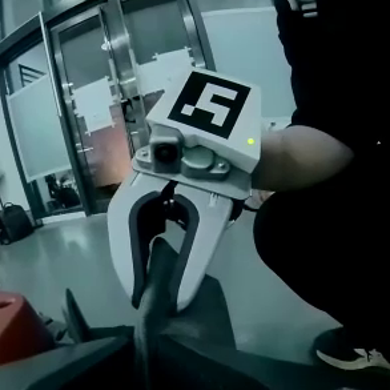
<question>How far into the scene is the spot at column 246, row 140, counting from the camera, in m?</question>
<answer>About 0.159 m</answer>
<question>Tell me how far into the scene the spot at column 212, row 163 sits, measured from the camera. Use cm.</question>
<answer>About 16.5 cm</answer>
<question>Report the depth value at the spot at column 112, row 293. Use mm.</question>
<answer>About 722 mm</answer>
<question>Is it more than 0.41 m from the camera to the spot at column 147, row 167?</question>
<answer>No</answer>
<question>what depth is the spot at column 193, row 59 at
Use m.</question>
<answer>About 1.868 m</answer>
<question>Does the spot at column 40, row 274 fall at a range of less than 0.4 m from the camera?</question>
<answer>No</answer>
